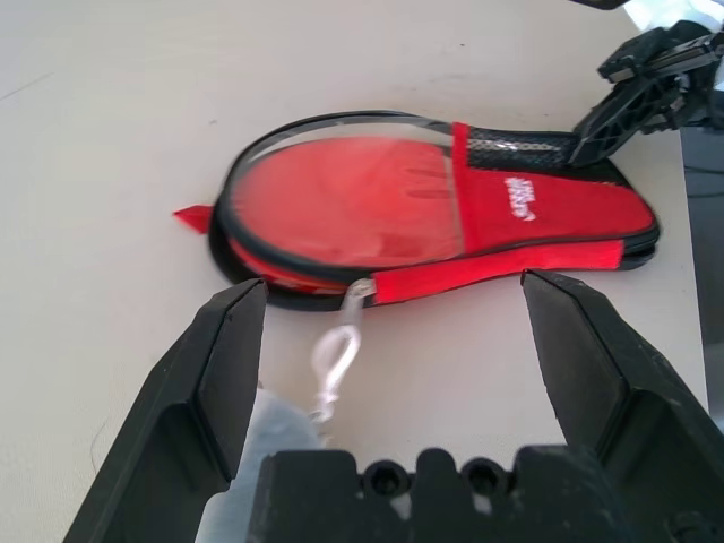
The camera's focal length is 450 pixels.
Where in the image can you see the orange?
not found
